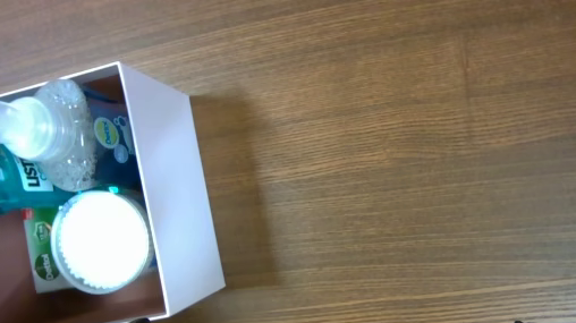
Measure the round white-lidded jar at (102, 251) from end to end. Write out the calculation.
Physical span ~ 7.9 cm
Endpoints: (91, 192), (111, 292)
Span in the image = sqrt((111 - 91)**2 + (292 - 192)**2) = 102 px
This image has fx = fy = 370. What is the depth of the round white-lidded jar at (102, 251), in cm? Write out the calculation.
Depth = focal length * physical span / span in the image = 370 * 7.9 / 102 = 28.7 cm
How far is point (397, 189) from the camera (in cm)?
33.0
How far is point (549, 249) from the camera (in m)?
0.31
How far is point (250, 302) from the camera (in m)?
0.35
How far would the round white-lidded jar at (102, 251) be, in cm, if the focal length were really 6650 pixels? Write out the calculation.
Depth = focal length * physical span / span in the image = 6650 * 7.9 / 102 = 515.0 cm
